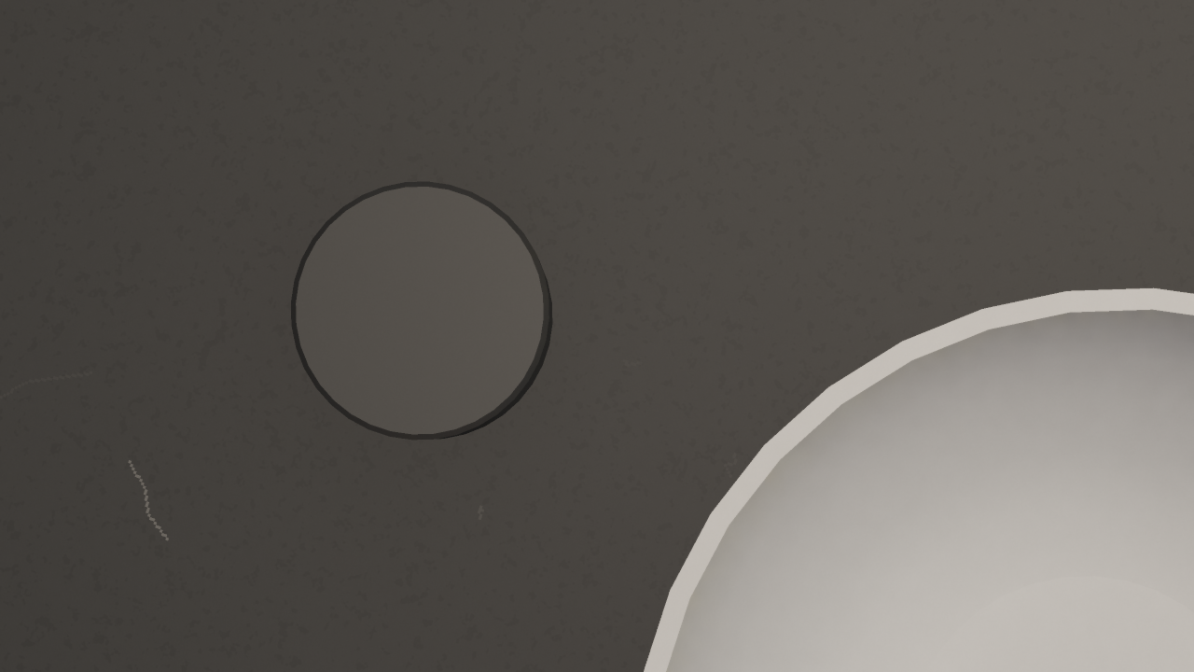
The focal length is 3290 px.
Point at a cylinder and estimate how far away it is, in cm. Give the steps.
Position in the image: (421, 311)
Edges: (291, 310), (551, 310)
Apparent span = 551 - 291 = 260 px
Real span ≈ 3.8 cm
Distance = focal length × real span / apparent span = 3290 × 3.8 / 260 = 48.1 cm
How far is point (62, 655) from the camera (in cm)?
50.7
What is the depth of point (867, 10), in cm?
50.9
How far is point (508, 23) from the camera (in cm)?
50.9
